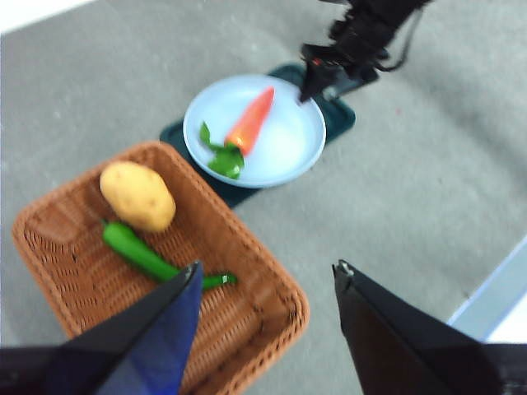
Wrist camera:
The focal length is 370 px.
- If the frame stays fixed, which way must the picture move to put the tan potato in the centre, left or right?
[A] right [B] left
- [A]
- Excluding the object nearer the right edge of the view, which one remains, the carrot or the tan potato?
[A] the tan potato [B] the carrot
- [A]
